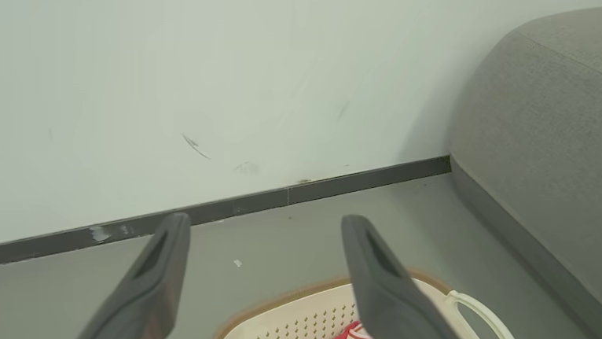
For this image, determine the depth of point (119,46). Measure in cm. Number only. 48.1
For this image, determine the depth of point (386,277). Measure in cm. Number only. 8.5
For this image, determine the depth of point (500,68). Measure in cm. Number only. 56.6
